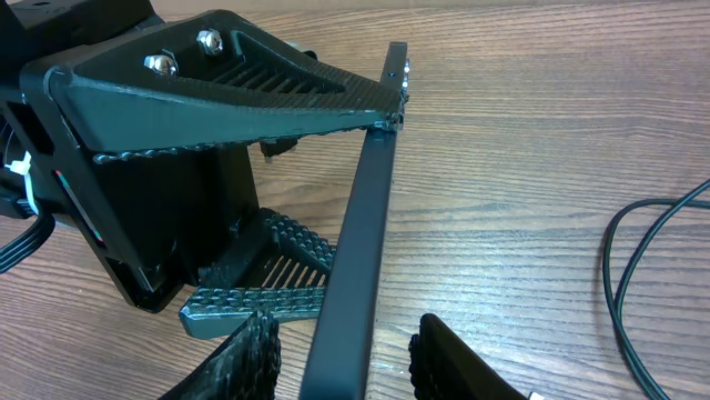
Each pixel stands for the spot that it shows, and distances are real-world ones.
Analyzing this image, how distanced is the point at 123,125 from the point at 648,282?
351mm

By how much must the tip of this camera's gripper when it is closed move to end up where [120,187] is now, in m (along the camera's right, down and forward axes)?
(-0.068, -0.038, 0.010)

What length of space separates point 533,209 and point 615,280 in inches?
3.17

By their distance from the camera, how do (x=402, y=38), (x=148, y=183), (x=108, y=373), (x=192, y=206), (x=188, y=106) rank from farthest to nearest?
(x=402, y=38) → (x=108, y=373) → (x=192, y=206) → (x=148, y=183) → (x=188, y=106)

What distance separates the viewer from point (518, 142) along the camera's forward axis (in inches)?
13.54

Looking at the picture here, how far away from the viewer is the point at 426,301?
0.301 m

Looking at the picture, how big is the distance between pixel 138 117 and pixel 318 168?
0.961 ft

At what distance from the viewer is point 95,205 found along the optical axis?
0.340 feet

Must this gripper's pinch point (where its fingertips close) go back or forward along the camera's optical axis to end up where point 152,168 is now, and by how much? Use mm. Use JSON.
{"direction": "forward", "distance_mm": 20}

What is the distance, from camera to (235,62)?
0.363 feet

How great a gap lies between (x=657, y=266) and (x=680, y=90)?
17.7 centimetres

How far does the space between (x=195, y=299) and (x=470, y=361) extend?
116mm

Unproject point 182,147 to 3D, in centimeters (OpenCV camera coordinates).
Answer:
(-4.3, -1.3, 9.0)

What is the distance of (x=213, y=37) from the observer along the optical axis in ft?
0.341

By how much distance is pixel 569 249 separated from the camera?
29.6 centimetres

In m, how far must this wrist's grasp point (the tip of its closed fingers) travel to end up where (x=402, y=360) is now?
0.217

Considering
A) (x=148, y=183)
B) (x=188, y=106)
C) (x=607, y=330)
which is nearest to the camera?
(x=188, y=106)

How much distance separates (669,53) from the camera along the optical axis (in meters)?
0.352

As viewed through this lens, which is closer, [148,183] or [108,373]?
[148,183]

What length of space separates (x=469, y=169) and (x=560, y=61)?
0.523ft

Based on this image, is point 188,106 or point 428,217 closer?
point 188,106

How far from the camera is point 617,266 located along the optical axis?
0.932 ft

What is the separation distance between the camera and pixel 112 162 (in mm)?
97

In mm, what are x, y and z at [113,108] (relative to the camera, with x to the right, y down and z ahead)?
(-55, -21, 82)

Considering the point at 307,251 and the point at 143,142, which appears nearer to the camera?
the point at 143,142

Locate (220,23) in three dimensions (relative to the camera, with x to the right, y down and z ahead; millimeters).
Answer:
(-40, -53, 108)

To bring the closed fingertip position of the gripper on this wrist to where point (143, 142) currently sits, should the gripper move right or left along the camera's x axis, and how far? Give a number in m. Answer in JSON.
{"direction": "left", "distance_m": 0.052}
